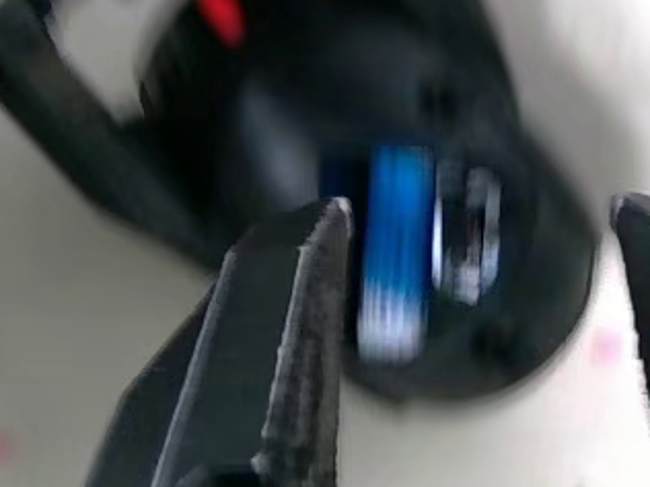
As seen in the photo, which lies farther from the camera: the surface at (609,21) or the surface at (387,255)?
the surface at (609,21)
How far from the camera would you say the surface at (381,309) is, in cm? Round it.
14 centimeters
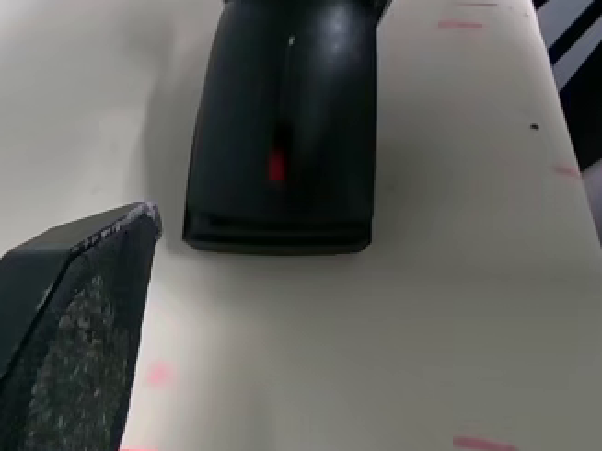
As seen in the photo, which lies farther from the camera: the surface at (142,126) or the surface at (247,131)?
the surface at (142,126)
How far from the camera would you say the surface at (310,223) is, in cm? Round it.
21 centimeters
